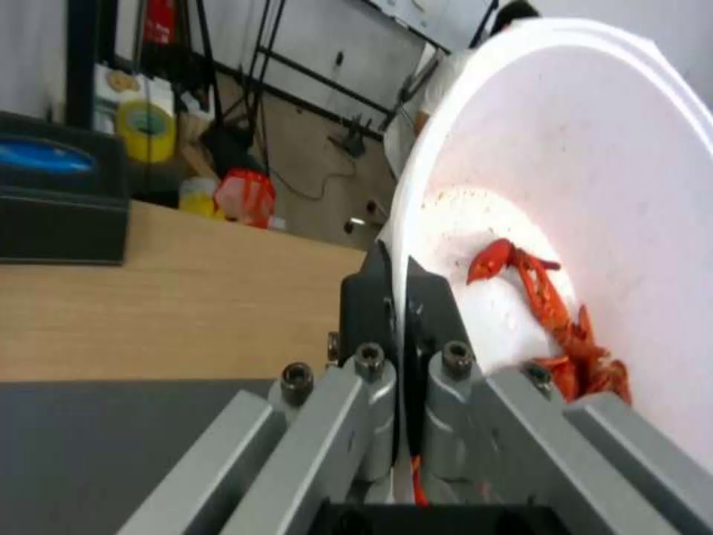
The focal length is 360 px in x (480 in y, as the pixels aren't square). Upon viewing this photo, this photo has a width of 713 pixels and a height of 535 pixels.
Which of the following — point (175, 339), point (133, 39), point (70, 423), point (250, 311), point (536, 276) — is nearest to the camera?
point (536, 276)

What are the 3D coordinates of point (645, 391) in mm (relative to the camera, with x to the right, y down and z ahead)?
(164, 52, 202)

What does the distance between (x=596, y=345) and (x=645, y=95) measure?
0.109 meters

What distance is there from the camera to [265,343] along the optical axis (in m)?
0.602

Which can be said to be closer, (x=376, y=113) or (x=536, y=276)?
(x=536, y=276)

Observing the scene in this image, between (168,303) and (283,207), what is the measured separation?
1715mm

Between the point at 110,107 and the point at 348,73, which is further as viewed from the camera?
the point at 348,73

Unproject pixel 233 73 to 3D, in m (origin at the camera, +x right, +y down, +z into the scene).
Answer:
(-0.926, -1.117, 2.771)

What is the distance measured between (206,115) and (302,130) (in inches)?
39.56

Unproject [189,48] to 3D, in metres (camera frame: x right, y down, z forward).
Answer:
(-1.093, -1.094, 2.395)

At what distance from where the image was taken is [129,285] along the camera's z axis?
53.7 cm

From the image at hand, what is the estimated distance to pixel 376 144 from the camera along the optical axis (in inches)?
134.82

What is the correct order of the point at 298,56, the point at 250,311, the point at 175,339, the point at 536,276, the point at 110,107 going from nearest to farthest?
the point at 536,276, the point at 175,339, the point at 250,311, the point at 110,107, the point at 298,56

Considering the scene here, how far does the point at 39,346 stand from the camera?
0.436 meters

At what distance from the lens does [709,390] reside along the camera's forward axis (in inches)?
7.19

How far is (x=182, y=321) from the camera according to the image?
548mm

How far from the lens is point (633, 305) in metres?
0.207

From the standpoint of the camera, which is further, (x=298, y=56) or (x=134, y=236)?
(x=298, y=56)

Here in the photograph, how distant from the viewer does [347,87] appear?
304.6cm

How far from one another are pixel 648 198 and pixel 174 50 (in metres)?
2.481

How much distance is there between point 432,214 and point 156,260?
0.524m

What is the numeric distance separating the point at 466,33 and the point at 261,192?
6.860 ft

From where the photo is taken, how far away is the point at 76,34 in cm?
59.8
